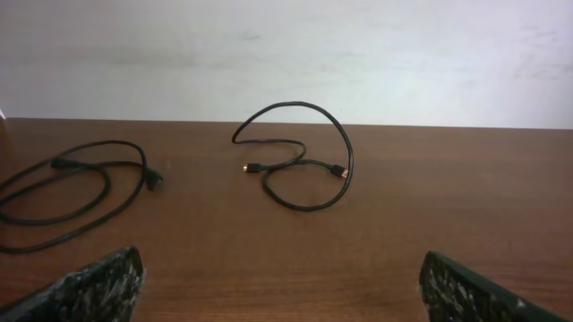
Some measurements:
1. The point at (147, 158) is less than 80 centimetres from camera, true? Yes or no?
yes
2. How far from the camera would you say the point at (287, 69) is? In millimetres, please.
570 millimetres
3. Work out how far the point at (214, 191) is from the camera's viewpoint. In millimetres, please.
407 millimetres
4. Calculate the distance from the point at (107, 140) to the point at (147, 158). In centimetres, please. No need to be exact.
11 centimetres
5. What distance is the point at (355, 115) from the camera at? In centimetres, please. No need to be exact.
62 centimetres
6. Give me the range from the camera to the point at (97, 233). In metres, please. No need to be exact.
0.33 metres
